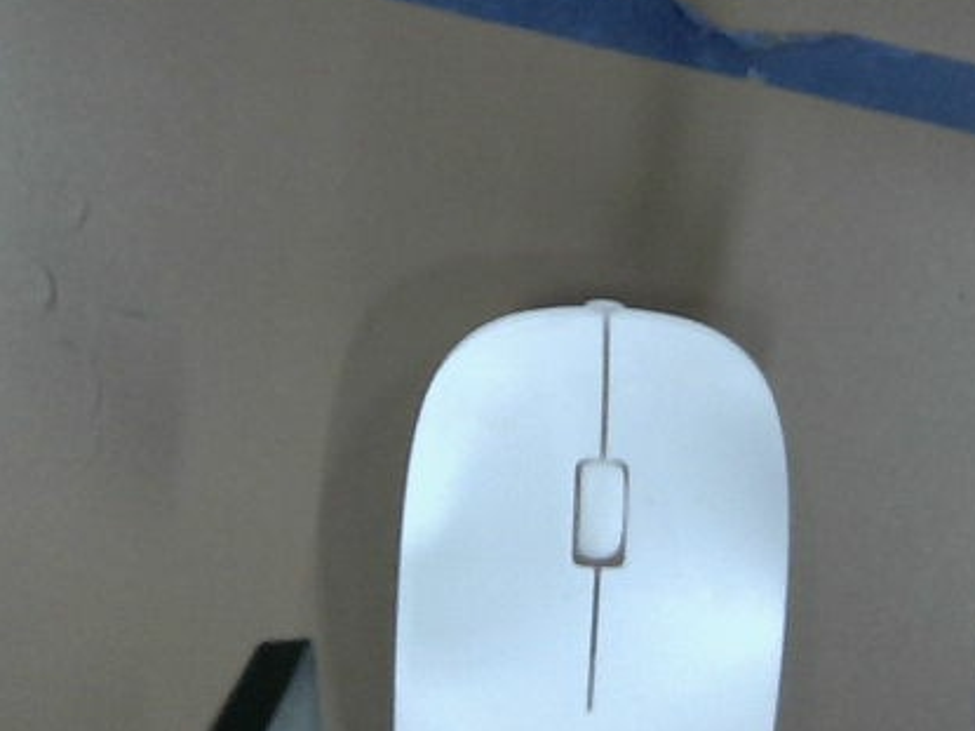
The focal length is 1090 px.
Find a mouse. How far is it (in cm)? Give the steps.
Position in the image: (595, 522)
Opposite edges: (400, 565), (788, 565)
Size in the image = 788 - 400 = 388 px
Physical size: about 5.7 cm
Distance = focal length * physical size / size in the image = 1090 * 5.7 / 388 = 16.0 cm
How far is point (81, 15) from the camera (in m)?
0.157
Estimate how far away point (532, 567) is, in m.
0.157
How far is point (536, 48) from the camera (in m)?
0.160
